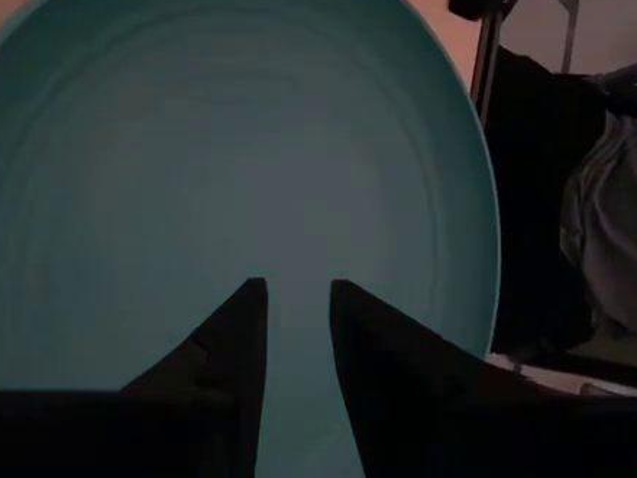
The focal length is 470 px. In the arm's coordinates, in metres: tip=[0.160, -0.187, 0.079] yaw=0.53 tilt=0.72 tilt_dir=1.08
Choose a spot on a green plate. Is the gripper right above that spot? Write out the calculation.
Green plate: pixel (204, 132)
Going straight down, the gripper lands at: (161, 275)
Gap right in the picture ≈ 0.017 m
Gap up in the picture ≈ 0.054 m
Picture right, in the arm's axes = (cos(yaw), sin(yaw)) = (cos(0.53), sin(0.53)) = (0.863, 0.506)
Picture up, in the arm's axes = (-sin(yaw), cos(yaw)) = (-0.506, 0.863)
Move = gap right · picture right + gap up · picture up = 0.017 · (0.863, 0.506) + 0.054 · (-0.506, 0.863) = (-0.013, 0.055) m
Target = tip + move = (0.160, -0.187) + (-0.013, 0.055) = (0.147, -0.132) m
Distance to move = √((-0.013)² + 0.055²) = 0.057 m
Lined up (within 0.02 m)? 0.057 ≥ 0.02, so no
